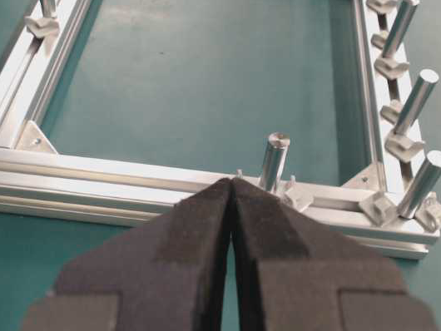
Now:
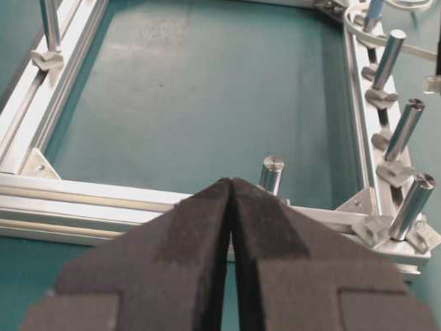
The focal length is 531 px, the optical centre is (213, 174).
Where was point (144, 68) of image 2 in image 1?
[144, 34]
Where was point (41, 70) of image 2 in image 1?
[36, 37]
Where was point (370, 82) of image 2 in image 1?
[380, 51]
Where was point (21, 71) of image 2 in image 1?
[15, 38]
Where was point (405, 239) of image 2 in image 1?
[414, 217]
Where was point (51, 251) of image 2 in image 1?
[49, 228]
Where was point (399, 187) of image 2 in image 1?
[409, 162]
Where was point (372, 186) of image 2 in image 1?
[380, 161]
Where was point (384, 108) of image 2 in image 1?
[394, 78]
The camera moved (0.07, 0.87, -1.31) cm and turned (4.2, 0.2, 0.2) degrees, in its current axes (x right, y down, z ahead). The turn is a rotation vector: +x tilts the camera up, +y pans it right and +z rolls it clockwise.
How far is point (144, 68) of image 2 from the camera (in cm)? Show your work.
Same point in image 1: (144, 34)
Lens distortion: small
With the camera's turn undone = (144, 34) rotated by (-4.2, -0.2, -0.2) degrees = (143, 75)
Disparity in y = 75 - 68 = 7 px, too small to triangulate
Depth ≈ 49.5 cm
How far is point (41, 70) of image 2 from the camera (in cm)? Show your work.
Same point in image 1: (36, 37)
Lens distortion: small
With the camera's turn undone = (36, 37) rotated by (-4.2, -0.2, -0.2) degrees = (36, 78)
Disparity in y = 78 - 70 = 8 px, too small to triangulate
Depth ≈ 43.6 cm
